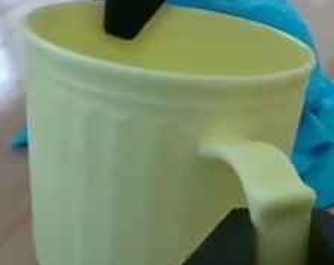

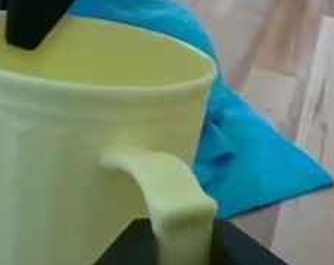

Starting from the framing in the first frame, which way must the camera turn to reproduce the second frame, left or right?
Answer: right
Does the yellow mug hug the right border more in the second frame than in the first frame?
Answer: no
